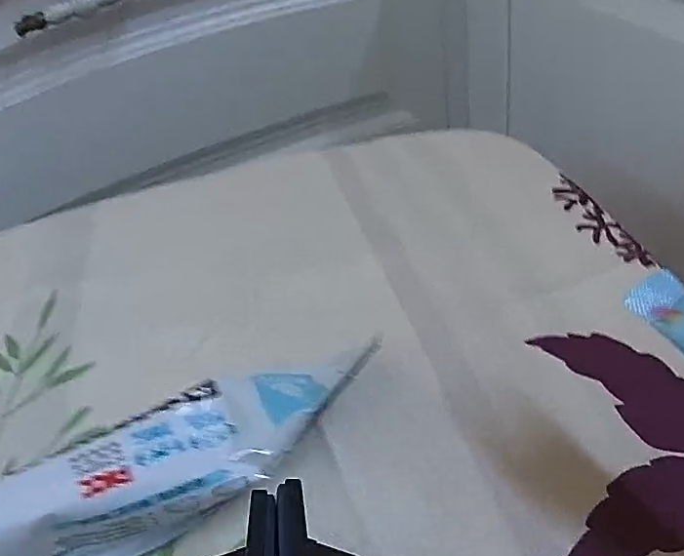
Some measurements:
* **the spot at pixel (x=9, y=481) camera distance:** 124 mm
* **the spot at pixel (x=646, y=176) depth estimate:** 533 mm
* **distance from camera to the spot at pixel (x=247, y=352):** 197 mm
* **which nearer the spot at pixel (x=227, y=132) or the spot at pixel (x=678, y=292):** The spot at pixel (x=678, y=292)
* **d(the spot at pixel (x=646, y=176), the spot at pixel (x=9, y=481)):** 581 mm
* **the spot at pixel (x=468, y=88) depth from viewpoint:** 712 mm
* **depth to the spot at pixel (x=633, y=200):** 560 mm
